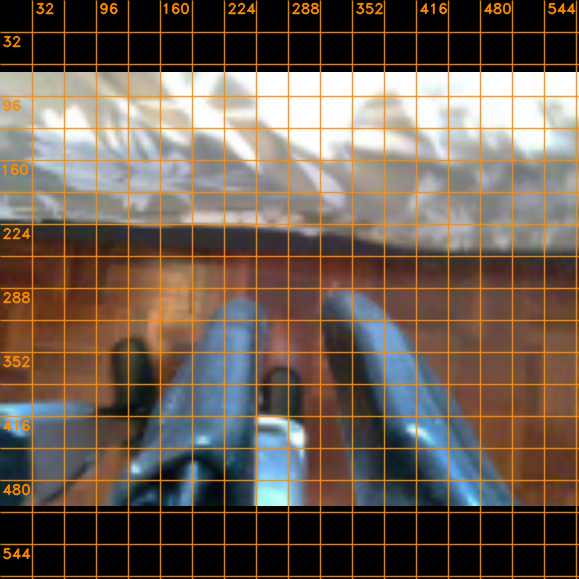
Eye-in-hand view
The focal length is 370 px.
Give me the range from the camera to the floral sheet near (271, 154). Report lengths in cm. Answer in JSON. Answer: {"value_cm": 29.8}
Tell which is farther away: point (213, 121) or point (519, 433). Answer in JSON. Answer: {"value": "point (519, 433)"}
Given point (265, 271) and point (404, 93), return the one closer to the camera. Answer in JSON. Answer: {"value": "point (404, 93)"}
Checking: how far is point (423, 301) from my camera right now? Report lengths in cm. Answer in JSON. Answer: {"value_cm": 69.1}
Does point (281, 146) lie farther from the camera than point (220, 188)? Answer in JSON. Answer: {"value": false}
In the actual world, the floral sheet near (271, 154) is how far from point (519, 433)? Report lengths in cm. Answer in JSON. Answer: {"value_cm": 71.4}
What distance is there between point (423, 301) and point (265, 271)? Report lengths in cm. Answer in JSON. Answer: {"value_cm": 30.9}
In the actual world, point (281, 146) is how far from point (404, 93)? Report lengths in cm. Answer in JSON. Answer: {"value_cm": 9.8}
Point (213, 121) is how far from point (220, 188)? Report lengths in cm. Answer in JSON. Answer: {"value_cm": 9.9}
